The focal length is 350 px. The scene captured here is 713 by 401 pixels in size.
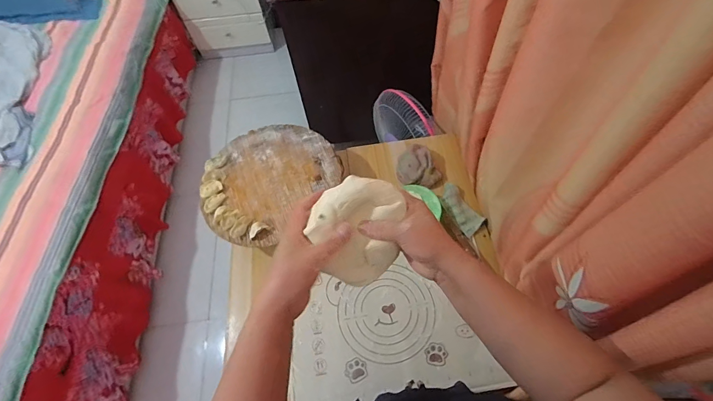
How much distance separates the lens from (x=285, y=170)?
3.024ft

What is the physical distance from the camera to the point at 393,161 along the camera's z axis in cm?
105.0

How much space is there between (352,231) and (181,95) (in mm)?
1802

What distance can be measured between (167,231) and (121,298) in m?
0.355

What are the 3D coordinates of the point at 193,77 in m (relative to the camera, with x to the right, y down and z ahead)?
(-0.973, -0.737, 2.096)

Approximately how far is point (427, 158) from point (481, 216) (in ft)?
0.740

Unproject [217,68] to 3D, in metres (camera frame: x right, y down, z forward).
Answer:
(-0.855, -0.813, 2.150)

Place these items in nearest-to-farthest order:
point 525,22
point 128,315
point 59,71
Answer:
1. point 525,22
2. point 128,315
3. point 59,71

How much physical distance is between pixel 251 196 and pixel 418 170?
1.522 ft

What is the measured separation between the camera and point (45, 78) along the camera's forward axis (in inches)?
54.78

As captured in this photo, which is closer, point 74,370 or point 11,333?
point 11,333

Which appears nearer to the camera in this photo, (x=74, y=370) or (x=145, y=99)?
(x=74, y=370)

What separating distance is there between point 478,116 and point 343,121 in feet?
3.468

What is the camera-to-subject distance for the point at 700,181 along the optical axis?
0.263 metres

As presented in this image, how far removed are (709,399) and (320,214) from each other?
58.4cm

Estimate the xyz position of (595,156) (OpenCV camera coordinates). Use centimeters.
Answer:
(30.2, -5.6, 42.5)

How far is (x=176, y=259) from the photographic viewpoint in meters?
1.525

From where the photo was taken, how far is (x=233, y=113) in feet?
6.269

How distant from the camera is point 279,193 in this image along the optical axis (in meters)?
0.896

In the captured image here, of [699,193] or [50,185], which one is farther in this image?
[50,185]

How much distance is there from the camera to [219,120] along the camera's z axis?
1.898 meters

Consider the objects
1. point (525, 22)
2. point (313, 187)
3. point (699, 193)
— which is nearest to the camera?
point (699, 193)

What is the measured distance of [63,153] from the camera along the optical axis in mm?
1208
